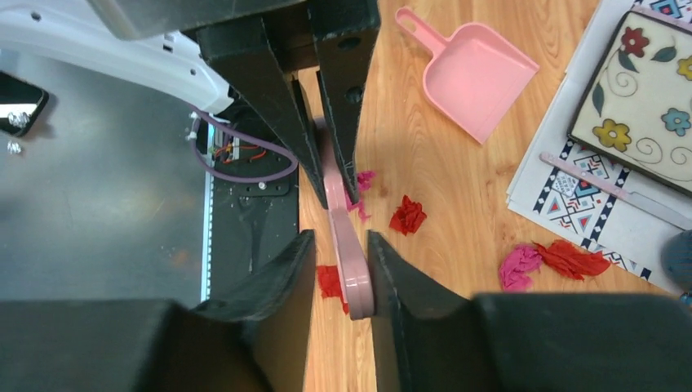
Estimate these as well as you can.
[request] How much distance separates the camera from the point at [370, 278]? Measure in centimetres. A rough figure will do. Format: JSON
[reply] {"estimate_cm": 11}
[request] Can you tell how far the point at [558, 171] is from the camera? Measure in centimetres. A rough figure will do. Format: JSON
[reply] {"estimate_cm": 46}
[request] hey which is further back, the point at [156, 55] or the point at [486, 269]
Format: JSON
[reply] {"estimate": "point at [486, 269]"}
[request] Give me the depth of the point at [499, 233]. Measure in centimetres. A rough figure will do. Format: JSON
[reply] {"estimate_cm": 45}
